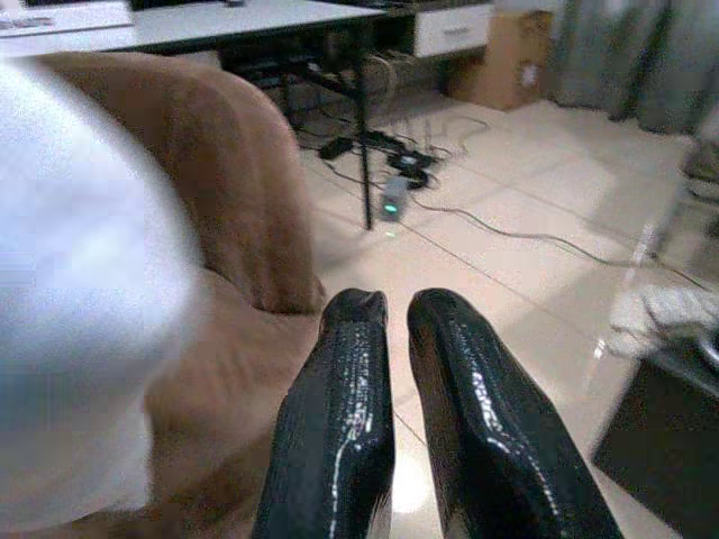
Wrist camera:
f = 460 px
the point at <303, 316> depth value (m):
0.736
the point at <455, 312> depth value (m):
0.079
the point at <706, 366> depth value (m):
0.659
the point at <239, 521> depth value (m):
0.615
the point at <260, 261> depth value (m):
0.658
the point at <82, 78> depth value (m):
0.815
